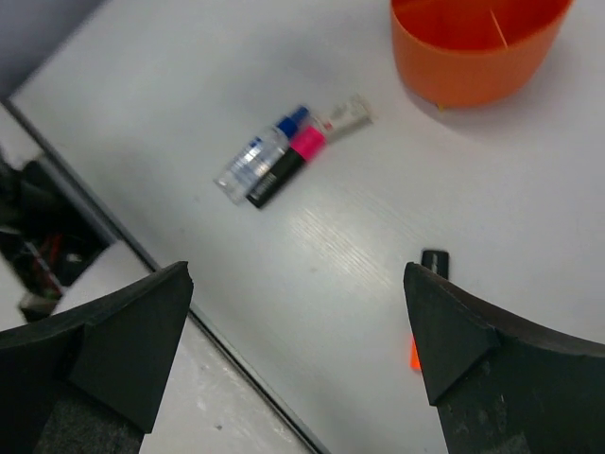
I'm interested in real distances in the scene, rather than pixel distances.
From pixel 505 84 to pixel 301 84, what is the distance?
8.63 inches

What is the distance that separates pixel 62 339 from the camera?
7.5 cm

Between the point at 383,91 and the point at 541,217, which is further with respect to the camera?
the point at 383,91

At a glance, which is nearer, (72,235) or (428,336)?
(428,336)

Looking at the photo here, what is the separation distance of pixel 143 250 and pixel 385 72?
34.1 centimetres

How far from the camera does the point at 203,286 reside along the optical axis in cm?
39.0

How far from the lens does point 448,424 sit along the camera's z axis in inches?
3.94

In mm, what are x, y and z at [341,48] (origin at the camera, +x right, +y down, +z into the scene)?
(37, -209, 439)

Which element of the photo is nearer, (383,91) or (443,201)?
(443,201)

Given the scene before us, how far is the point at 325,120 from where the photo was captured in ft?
1.300

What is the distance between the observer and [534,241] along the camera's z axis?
1.063ft

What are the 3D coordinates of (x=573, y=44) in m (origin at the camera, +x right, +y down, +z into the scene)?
(0.265, -0.181, 0.370)

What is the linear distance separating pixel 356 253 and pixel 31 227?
377 mm

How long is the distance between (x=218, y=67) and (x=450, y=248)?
362mm

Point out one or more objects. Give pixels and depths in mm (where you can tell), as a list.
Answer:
- blue-capped marker (257, 159): 395 mm
- orange-black highlighter (434, 262)
- pink-black highlighter (288, 164): 394 mm

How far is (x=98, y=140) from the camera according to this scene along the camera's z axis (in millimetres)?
493

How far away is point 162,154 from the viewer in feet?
1.504

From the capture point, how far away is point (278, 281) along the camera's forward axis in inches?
14.62
